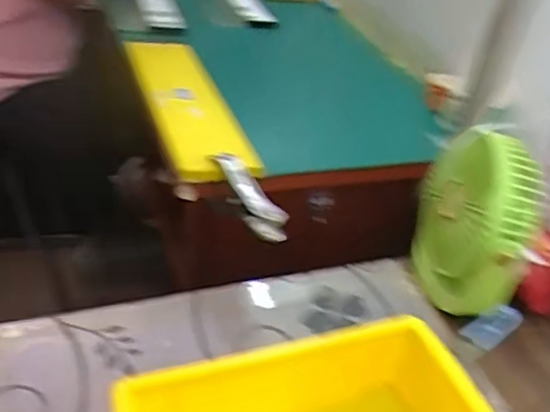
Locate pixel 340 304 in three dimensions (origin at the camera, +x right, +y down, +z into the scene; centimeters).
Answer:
(6.5, 9.7, 56.6)

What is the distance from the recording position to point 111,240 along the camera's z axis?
1.652 m

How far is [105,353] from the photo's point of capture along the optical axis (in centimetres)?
50.7

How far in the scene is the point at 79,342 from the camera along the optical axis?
513 millimetres

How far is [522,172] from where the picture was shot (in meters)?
0.492

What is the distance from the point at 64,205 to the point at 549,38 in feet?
2.810

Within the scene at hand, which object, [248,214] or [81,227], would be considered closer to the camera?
[248,214]

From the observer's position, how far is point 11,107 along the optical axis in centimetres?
95.4

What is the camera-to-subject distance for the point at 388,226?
2.534 ft

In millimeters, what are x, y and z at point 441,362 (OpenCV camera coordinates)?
(138, 130, 466)

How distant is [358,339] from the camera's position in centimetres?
44.2

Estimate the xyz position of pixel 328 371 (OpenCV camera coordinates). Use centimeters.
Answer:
(4.2, 13.0, 44.4)

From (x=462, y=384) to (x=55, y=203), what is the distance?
2.794 ft

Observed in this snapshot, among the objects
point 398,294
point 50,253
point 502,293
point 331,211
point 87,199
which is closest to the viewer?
point 502,293

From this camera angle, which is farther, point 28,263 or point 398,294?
point 28,263

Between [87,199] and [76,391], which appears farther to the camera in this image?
[87,199]

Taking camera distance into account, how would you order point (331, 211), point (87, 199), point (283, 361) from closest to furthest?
1. point (283, 361)
2. point (331, 211)
3. point (87, 199)

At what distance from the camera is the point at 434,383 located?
1.537 feet

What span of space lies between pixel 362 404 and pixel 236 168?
262 mm

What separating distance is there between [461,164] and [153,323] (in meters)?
0.325

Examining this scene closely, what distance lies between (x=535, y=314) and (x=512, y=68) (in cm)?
28.7

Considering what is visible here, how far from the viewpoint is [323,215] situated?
71.6 centimetres

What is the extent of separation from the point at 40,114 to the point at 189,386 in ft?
2.303
